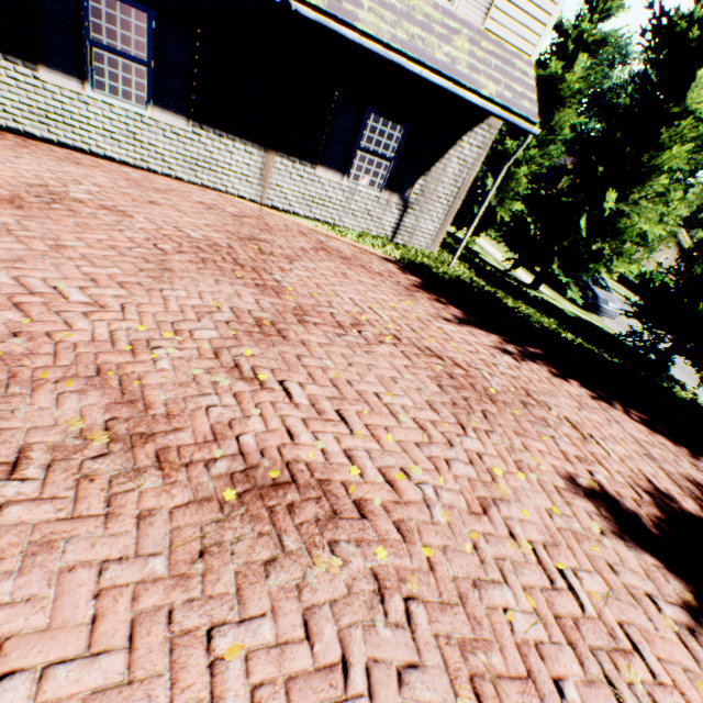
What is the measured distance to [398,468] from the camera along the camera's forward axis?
3.09m

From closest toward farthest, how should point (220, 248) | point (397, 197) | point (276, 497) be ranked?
point (276, 497)
point (220, 248)
point (397, 197)

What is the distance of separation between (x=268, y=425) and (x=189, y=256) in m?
3.35

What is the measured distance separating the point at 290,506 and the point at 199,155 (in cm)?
761

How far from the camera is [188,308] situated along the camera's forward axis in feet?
13.4

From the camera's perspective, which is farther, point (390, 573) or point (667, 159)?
point (667, 159)

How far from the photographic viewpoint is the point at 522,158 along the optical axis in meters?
16.1

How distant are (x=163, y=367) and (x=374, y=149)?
36.1ft

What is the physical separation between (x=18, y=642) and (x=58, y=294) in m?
3.13

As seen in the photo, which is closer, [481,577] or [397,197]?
[481,577]

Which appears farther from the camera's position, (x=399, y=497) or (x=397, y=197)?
(x=397, y=197)

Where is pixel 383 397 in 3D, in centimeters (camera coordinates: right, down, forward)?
(35, 50, 385)

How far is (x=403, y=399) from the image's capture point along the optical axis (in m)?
3.92

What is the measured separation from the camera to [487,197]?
7.98m

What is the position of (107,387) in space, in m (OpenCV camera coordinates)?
(-2.00, 0.29, 2.88)

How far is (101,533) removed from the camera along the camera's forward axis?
80.3 inches

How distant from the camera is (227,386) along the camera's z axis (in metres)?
3.27

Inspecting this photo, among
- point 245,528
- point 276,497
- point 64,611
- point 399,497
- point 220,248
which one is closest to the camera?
point 64,611

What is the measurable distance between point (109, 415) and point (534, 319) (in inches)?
344

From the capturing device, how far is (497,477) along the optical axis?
11.3 ft

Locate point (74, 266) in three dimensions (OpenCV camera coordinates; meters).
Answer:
(-3.20, -0.98, 4.06)

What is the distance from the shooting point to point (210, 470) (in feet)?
8.36

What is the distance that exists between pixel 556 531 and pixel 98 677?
3380mm
